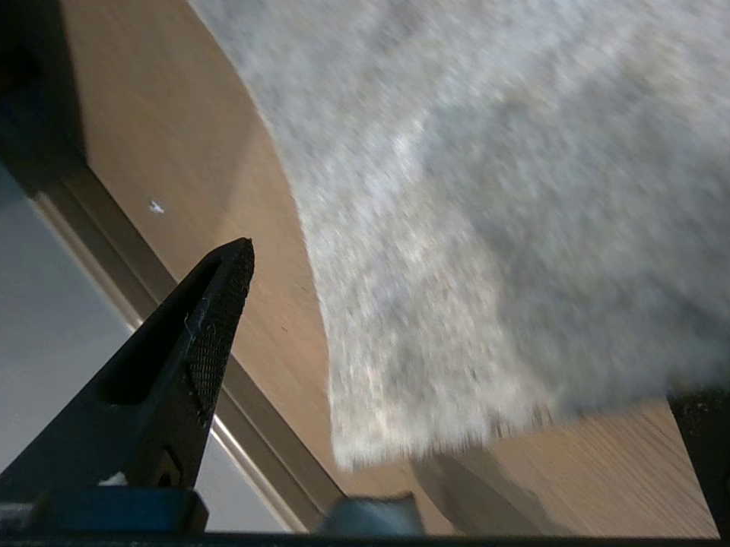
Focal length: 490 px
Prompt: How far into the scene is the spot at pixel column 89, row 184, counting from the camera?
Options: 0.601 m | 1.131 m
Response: 0.601 m

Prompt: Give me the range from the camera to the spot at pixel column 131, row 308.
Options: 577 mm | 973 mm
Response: 577 mm

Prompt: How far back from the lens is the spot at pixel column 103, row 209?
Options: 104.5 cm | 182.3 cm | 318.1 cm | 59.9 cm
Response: 59.9 cm

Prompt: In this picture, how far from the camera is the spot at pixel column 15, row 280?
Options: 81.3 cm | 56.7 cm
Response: 56.7 cm

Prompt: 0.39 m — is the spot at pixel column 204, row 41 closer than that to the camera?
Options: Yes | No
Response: Yes

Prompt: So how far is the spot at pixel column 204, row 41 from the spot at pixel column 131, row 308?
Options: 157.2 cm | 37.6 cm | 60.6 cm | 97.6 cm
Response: 37.6 cm

